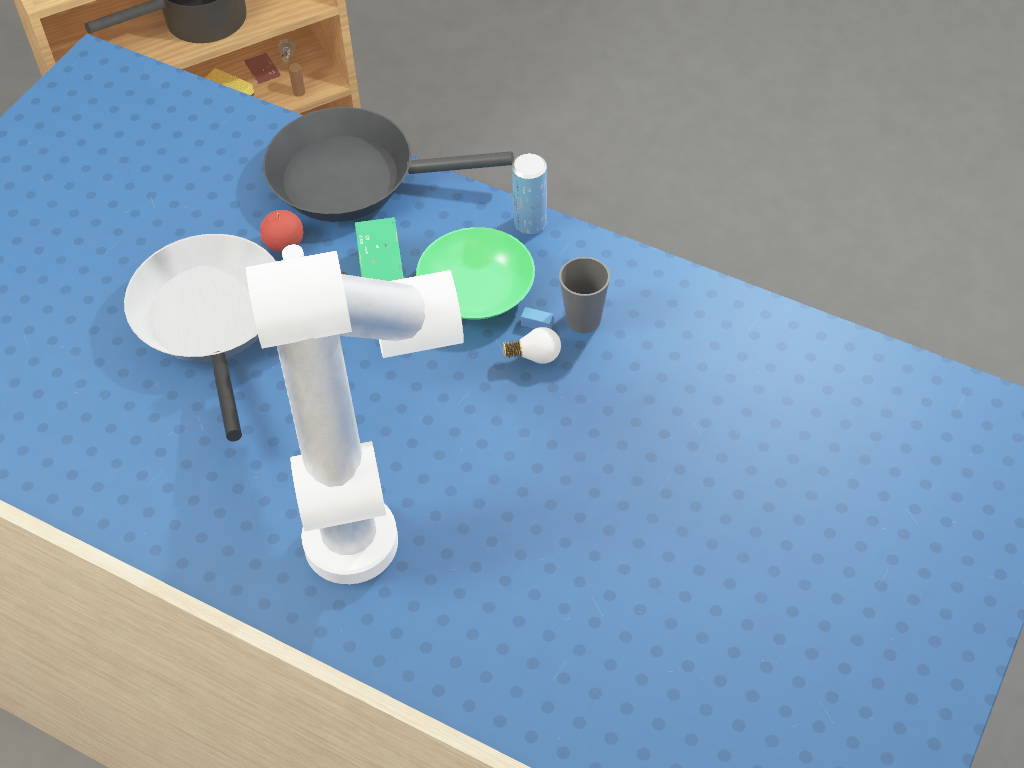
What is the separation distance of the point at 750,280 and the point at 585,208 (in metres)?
0.447

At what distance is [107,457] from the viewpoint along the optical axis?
213.2cm

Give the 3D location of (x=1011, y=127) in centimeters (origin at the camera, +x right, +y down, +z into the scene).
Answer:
(126.2, -64.8, 376.4)

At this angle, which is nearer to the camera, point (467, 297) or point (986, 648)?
point (986, 648)

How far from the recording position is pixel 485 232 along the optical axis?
231.5 cm

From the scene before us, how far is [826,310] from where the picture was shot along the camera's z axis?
3.434m

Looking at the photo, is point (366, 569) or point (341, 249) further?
point (341, 249)

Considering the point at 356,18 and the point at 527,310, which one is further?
the point at 356,18

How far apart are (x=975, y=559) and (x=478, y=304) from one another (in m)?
0.810

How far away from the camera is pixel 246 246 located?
7.583ft

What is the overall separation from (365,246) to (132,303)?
0.362m

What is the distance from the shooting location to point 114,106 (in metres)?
2.557

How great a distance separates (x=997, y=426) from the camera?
6.969ft

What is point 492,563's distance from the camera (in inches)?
79.31

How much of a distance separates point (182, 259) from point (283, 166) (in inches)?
9.80

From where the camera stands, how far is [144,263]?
7.500 feet

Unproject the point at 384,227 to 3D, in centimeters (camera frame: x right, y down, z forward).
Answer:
(-19.6, -24.0, 228.8)
